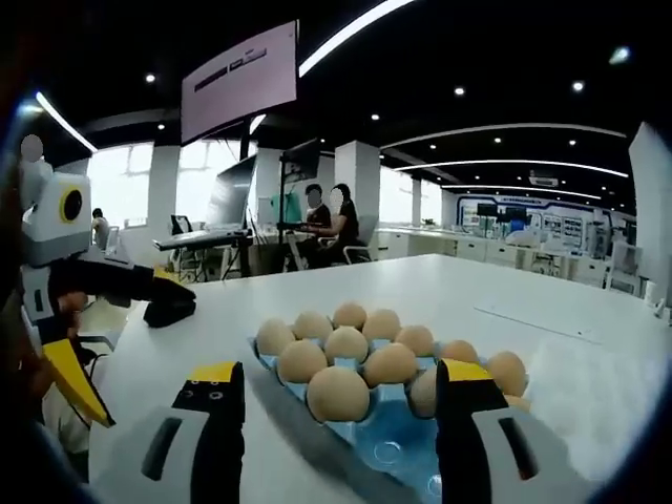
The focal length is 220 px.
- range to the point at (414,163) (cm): 539.7
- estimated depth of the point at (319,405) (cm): 11.5
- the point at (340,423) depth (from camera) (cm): 10.6
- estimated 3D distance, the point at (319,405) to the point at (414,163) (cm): 629.1
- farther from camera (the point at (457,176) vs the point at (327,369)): point at (457,176)
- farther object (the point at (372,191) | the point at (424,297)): point at (372,191)
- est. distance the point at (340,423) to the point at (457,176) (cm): 714.5
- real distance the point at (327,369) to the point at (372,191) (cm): 487.9
